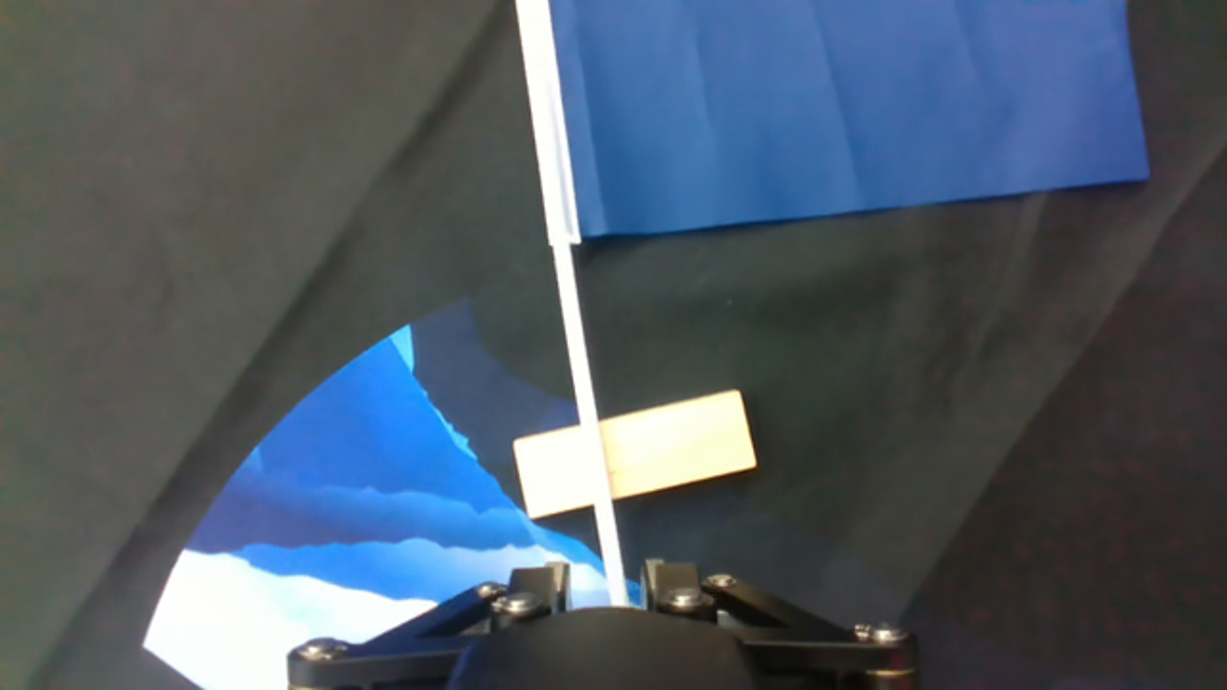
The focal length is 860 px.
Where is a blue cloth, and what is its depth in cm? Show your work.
Position in the image: (763, 108)
Edges: (567, 119), (1134, 85)
Span in the image = √((1134 - 567)² + (119 - 85)²) = 568 px
True span ≈ 19.3 cm
Distance = focal length × true span / span in the image = 860 × 19.3 / 568 = 29.2 cm
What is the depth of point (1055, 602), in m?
0.287
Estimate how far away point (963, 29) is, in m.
0.295
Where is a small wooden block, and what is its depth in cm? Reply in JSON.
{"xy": [679, 443], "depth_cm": 27.6}
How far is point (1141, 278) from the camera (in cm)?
29.3
